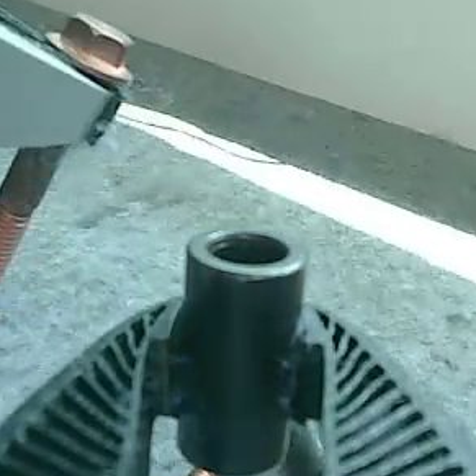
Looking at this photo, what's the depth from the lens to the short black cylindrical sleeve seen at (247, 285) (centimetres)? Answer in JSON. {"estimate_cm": 10.5}
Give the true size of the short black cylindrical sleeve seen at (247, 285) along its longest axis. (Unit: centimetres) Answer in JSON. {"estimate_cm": 3.8}
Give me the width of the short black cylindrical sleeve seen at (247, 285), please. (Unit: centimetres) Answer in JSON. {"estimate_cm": 1.9}
